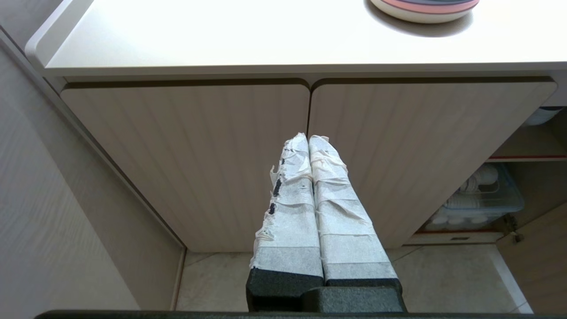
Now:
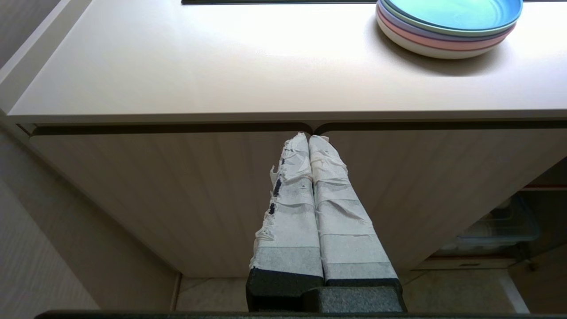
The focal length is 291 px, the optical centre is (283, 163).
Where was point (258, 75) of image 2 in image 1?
[261, 36]
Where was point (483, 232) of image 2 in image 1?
[471, 204]
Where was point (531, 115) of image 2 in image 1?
[499, 68]
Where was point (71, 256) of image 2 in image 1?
[90, 211]
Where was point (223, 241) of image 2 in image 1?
[228, 207]
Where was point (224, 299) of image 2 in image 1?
[227, 273]
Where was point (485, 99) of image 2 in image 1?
[459, 55]
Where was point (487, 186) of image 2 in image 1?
[468, 144]
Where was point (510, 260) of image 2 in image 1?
[497, 233]
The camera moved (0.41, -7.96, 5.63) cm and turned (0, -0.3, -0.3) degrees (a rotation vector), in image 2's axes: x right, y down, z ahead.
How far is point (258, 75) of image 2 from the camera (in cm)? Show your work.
Match in image 1: (261, 36)
Lens distortion: small
Corrected for the turn = (261, 36) rotated by (0, 0.3, 0.3) degrees = (263, 36)
Shift in y = 36 - 75 = -39 px
Pixels from centre = 36 - 163 = -127 px
Depth = (focal length * move down - pixels from centre * move ahead) / shift = (291 * (-7.96) - (-127) * 5.63) / (-39) = (-2316.36 - (-715.01)) / (-39) = -1601.35 / (-39) = 41.1 cm
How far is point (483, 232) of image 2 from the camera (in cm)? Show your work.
Match in image 1: (471, 204)
Lens distortion: small
Corrected for the turn = (471, 204) rotated by (0, 0.3, 0.3) degrees = (473, 205)
Shift in y = 205 - 232 = -27 px
Pixels from centre = 205 - 163 = 42 px
Depth = (focal length * move down - pixels from centre * move ahead) / shift = (291 * (-7.96) - 42 * 5.63) / (-27) = (-2316.36 - 236.46) / (-27) = -2552.82 / (-27) = 94.5 cm
